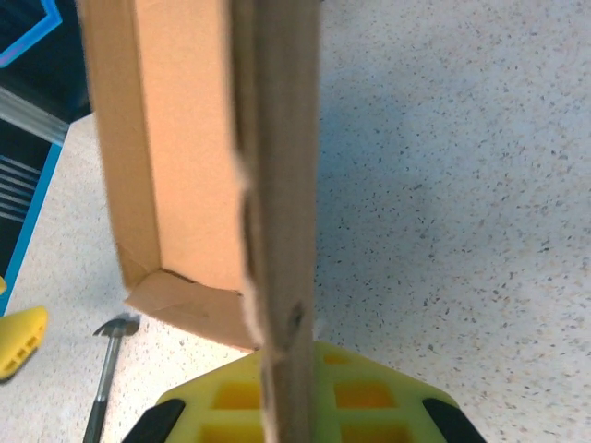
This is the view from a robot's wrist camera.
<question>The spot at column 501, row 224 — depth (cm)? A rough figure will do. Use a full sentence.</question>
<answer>The spot at column 501, row 224 appears at a camera distance of 26cm.</answer>
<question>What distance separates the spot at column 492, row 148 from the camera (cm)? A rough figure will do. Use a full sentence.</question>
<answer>The spot at column 492, row 148 lies at roughly 28cm from the camera.</answer>
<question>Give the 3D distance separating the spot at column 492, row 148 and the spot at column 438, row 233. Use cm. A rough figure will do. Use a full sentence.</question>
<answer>distance from the spot at column 492, row 148 to the spot at column 438, row 233 is roughly 8cm</answer>
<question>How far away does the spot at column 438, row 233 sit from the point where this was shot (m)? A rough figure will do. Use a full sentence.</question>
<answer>The spot at column 438, row 233 lies at roughly 0.28m from the camera.</answer>
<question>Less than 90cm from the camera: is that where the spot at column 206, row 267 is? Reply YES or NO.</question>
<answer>YES</answer>
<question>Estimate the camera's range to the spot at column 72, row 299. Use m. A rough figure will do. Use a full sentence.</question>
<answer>The spot at column 72, row 299 is at a depth of 0.52m.</answer>
